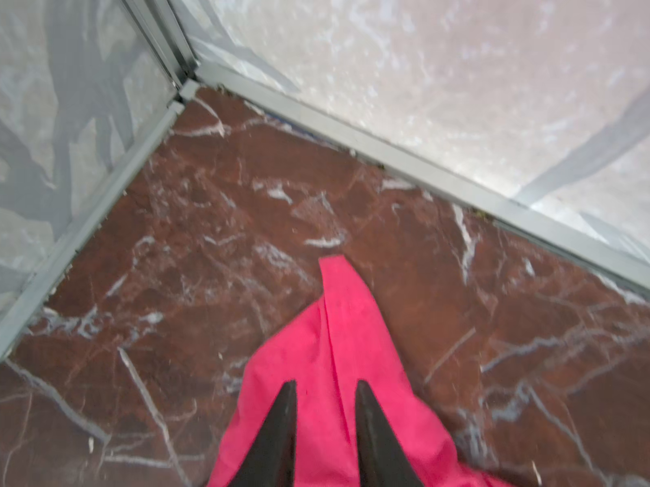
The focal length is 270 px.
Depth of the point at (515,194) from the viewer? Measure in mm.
Approx. 260mm
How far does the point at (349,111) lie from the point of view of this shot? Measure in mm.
Approx. 274mm
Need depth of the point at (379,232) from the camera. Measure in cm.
Approx. 24.1cm
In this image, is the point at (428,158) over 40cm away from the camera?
No
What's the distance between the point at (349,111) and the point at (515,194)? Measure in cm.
Approx. 17.7cm
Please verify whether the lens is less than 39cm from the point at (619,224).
Yes
